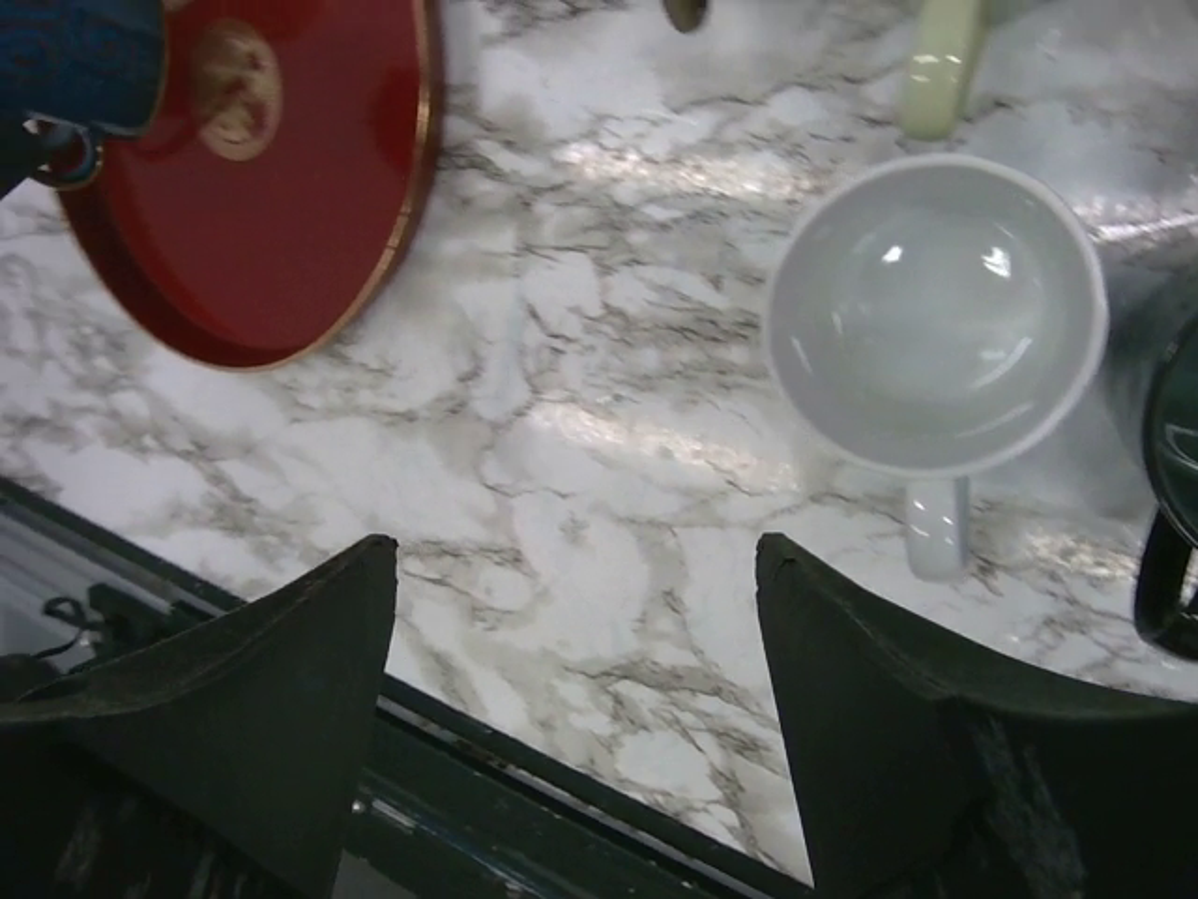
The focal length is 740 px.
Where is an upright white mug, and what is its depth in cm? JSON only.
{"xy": [936, 309], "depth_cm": 27.6}
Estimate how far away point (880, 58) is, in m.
0.264
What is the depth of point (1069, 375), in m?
0.191
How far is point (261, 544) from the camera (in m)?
0.485
